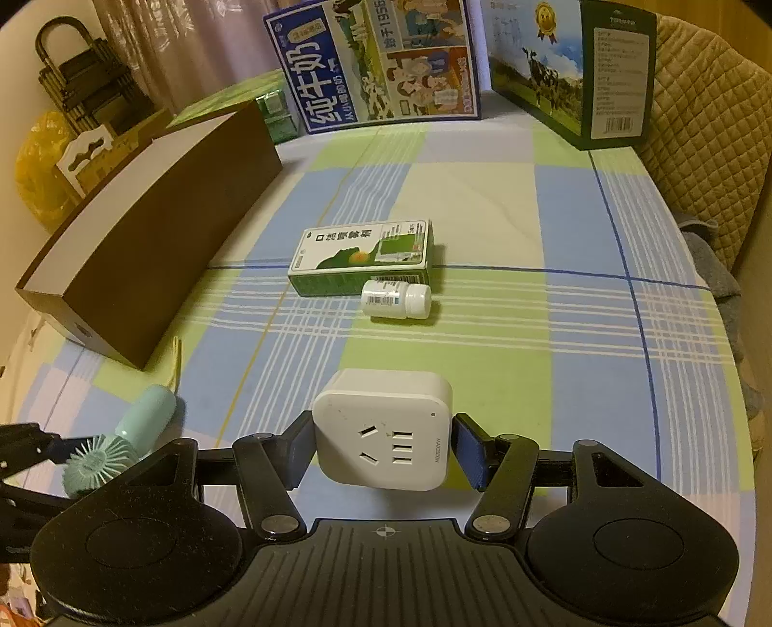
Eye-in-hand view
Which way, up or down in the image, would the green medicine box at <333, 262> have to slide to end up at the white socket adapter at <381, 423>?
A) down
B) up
A

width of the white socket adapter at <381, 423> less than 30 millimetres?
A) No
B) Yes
A

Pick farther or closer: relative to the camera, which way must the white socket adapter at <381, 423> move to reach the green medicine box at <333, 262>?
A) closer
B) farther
B

